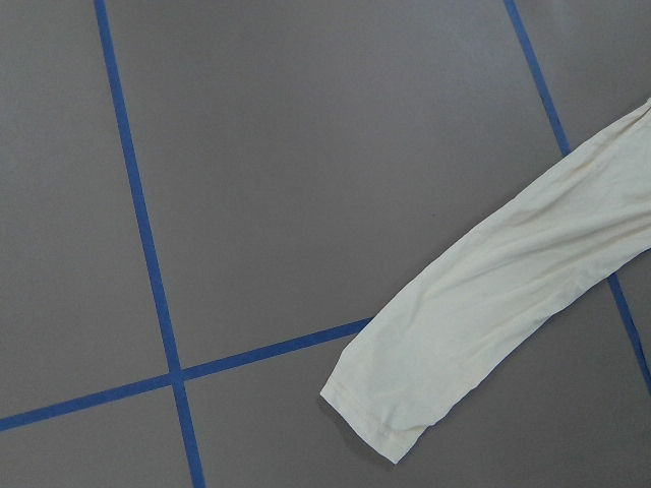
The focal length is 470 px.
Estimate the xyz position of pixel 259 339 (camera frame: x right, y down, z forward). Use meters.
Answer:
(-0.057, 0.080, 0.411)

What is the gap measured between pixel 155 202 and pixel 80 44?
6.94 inches

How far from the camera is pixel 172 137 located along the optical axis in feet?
1.444

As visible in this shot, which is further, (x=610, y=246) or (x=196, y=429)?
(x=610, y=246)

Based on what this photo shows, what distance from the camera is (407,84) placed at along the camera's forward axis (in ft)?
1.508

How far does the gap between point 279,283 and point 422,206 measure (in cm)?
14.9

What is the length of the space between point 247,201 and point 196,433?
0.204 meters

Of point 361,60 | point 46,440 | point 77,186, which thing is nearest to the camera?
point 46,440

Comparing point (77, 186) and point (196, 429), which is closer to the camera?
point (196, 429)

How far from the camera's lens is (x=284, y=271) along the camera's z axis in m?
0.422

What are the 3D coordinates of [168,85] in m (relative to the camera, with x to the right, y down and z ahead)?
(-0.150, -0.153, 0.449)

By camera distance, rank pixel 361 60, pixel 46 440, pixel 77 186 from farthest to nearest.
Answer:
pixel 361 60 > pixel 77 186 > pixel 46 440

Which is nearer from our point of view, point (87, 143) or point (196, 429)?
point (196, 429)

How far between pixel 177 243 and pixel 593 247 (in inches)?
14.98

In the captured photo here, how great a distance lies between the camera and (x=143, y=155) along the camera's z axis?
17.16 inches

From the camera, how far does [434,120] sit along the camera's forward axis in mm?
454

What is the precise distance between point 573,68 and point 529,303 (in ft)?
0.795

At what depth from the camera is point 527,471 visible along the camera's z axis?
0.402 m

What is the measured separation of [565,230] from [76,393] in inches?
17.82

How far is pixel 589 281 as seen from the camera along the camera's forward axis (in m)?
0.426

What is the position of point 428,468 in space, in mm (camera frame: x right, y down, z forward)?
(87, 187, 398)

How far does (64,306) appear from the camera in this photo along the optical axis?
0.408 m

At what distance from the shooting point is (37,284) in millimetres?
411
